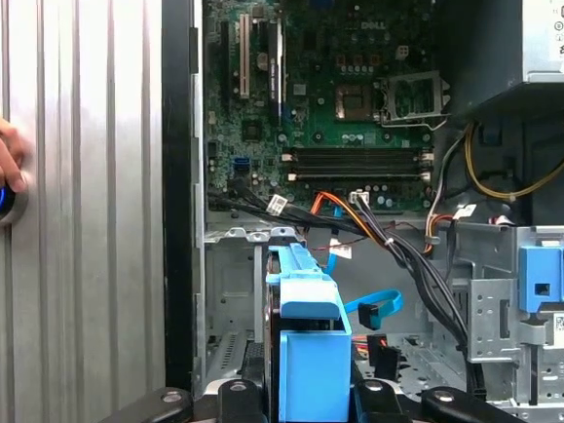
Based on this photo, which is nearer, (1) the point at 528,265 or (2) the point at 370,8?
(1) the point at 528,265

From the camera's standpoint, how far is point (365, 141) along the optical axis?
1.383ft

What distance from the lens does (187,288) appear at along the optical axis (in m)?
0.260

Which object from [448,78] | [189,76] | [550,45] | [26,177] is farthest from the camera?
[26,177]

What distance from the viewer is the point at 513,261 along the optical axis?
28.4 cm

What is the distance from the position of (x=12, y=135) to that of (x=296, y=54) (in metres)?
0.321

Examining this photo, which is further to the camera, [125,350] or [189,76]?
[125,350]

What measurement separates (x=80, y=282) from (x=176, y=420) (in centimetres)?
39.3

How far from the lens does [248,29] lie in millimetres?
406

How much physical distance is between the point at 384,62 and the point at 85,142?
0.345 meters

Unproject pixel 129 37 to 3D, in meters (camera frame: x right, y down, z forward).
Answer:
(-0.174, -0.198, 0.433)

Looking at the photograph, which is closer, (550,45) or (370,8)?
(550,45)

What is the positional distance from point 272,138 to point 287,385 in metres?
0.336

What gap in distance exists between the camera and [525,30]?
282 mm

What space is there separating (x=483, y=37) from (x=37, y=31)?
1.531ft

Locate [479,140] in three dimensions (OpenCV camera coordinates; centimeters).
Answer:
(22.1, -7.9, 43.4)

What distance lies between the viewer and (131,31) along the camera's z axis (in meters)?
0.434

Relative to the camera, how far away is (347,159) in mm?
412

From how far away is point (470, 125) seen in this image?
412mm

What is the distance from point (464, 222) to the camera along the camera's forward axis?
348mm

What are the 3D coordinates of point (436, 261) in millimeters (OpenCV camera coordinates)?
(154, 50, 385)

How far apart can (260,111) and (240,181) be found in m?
0.093

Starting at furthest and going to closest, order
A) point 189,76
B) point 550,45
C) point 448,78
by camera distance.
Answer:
point 448,78
point 550,45
point 189,76
